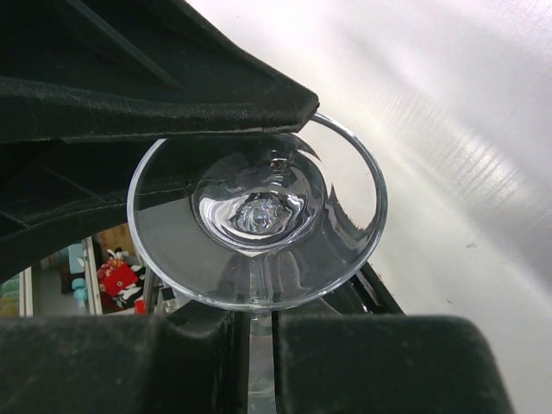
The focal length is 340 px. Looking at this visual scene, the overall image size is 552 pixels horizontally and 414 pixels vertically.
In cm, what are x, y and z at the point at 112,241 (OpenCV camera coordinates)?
(-115.4, 23.0, 234.3)

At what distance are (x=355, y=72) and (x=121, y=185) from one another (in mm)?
187

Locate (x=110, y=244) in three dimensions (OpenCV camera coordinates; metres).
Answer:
(-1.160, 0.247, 2.329)

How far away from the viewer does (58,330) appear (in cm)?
3.2

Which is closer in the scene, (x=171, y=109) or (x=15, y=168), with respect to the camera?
(x=171, y=109)

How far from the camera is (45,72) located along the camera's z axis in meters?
0.07

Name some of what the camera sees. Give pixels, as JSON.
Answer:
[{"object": "glass stem", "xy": [259, 362]}]

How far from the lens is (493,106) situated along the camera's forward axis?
0.16 m

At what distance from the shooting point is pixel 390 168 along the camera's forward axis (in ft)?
0.72

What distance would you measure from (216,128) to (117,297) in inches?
92.46

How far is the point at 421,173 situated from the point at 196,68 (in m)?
0.16

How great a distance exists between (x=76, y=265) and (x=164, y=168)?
8.236 ft

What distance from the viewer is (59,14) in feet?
0.27

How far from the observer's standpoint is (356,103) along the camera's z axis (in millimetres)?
237

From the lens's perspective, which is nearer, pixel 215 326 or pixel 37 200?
pixel 215 326

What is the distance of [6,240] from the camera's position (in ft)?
0.31

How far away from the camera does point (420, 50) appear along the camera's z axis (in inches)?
7.53

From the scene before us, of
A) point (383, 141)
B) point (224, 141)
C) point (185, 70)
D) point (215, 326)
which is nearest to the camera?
point (215, 326)
